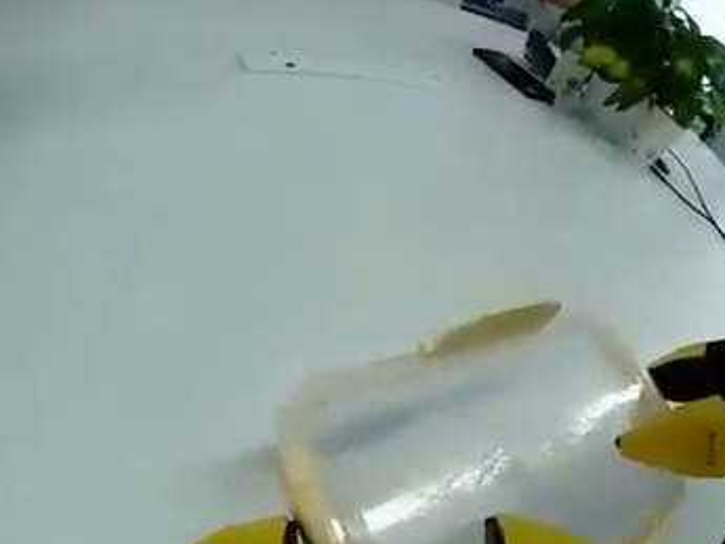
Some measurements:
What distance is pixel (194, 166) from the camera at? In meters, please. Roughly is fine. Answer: 0.29
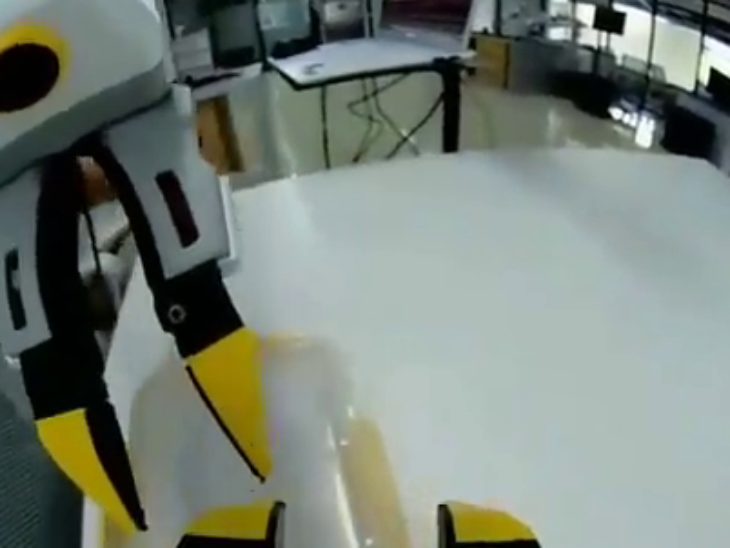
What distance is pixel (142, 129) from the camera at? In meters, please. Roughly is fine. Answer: 0.10
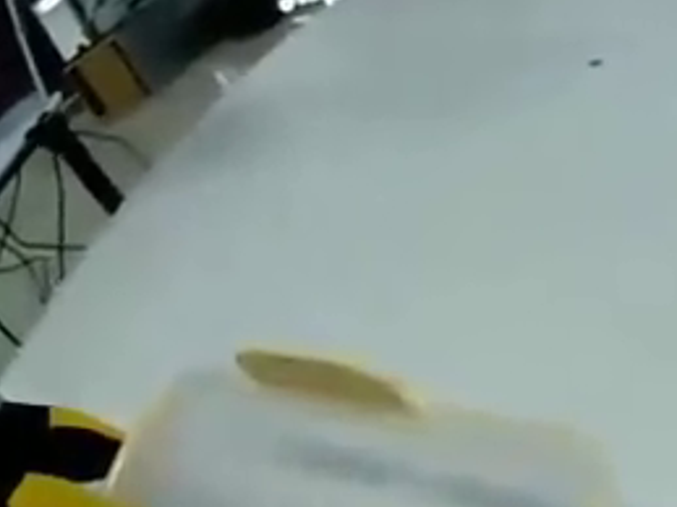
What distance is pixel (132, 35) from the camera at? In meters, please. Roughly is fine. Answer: 4.57
